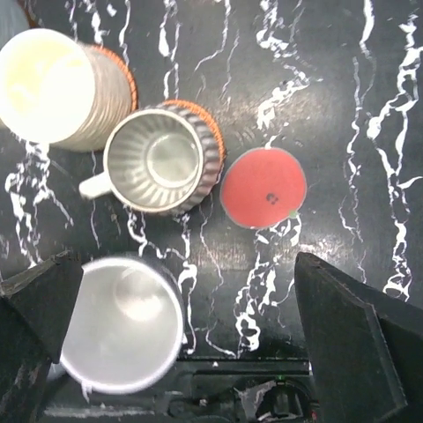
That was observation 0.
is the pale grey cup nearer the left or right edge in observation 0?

left

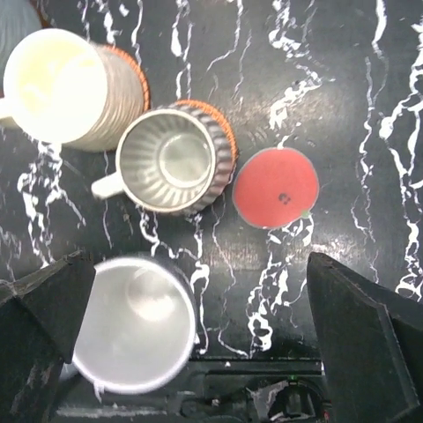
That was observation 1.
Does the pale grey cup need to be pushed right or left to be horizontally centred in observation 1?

right

